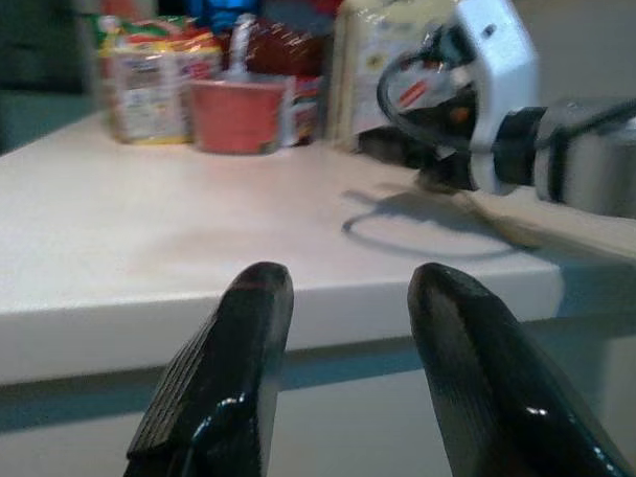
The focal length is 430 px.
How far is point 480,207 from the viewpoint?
1.198 feet

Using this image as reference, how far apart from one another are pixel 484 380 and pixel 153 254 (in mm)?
199

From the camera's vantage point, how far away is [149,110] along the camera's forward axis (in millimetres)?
559

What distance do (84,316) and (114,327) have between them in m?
0.013

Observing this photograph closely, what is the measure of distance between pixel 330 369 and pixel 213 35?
1.863 feet

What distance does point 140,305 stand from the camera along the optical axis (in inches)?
7.16

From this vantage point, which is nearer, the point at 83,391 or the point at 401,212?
the point at 83,391

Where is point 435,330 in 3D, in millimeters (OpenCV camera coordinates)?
(24, 19, 86)

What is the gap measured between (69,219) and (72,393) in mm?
119

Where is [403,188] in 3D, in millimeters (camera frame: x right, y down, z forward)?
(83, -48, 413)

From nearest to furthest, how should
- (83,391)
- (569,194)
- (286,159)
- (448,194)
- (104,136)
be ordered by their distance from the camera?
1. (83,391)
2. (569,194)
3. (448,194)
4. (286,159)
5. (104,136)

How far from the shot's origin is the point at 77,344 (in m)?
0.179

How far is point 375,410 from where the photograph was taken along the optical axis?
268 mm

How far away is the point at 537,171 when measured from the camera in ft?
0.812

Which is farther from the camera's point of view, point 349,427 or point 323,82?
point 323,82

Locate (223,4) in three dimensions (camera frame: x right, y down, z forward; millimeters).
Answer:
(-150, -370, 671)

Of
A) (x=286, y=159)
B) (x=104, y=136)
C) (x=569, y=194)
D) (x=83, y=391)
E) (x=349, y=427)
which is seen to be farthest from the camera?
(x=104, y=136)

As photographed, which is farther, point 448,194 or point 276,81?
point 276,81

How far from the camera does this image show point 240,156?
1.731ft

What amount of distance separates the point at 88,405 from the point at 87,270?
0.067 m

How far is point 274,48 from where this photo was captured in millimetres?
591

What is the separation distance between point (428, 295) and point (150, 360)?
5.81 inches

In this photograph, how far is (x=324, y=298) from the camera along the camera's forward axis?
20.8cm
